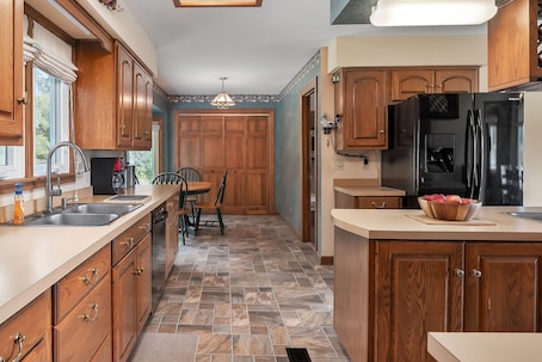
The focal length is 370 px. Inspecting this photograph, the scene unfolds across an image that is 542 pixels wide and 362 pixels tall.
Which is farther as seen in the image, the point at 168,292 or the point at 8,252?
the point at 168,292

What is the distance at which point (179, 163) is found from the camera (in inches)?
289

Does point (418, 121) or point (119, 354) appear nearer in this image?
point (119, 354)

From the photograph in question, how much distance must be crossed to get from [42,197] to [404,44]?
3.70 metres

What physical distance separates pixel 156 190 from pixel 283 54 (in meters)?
2.31

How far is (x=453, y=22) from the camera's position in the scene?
243cm

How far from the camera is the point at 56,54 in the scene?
225 centimetres

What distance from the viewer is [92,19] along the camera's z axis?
2.26 m

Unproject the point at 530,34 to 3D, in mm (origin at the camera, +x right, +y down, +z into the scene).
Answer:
(1498, -861, 2228)

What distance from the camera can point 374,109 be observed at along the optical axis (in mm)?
4035

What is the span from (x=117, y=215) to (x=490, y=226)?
201 centimetres

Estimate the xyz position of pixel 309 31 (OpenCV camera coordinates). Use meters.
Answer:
(0.39, -1.53, 3.70)

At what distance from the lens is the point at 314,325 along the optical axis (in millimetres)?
2813

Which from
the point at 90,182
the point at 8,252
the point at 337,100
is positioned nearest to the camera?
the point at 8,252

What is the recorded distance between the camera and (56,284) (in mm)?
1140

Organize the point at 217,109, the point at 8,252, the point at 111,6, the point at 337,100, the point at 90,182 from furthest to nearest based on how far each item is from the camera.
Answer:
the point at 217,109, the point at 337,100, the point at 90,182, the point at 111,6, the point at 8,252

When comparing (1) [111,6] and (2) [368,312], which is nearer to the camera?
(2) [368,312]

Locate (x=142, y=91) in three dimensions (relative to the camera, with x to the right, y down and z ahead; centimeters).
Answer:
(-133, -92, 360)

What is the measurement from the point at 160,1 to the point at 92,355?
255cm

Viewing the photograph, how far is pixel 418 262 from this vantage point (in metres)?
1.95

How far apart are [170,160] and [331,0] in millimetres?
5403

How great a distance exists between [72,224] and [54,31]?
4.37 feet

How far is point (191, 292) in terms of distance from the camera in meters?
3.35
